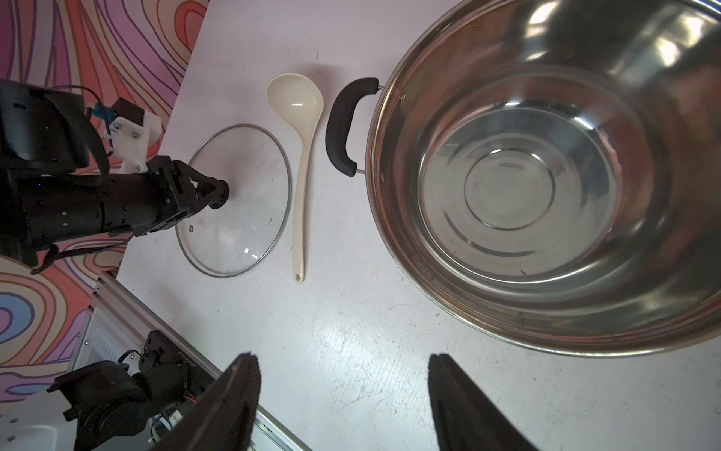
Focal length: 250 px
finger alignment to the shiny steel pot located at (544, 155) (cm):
21 to the right, 3 up
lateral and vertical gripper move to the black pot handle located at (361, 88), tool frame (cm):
1 to the right, 9 up
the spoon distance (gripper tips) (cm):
40
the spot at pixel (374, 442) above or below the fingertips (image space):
below
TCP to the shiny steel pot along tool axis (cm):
22
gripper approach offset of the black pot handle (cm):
20
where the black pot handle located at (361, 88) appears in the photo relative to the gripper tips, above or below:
above
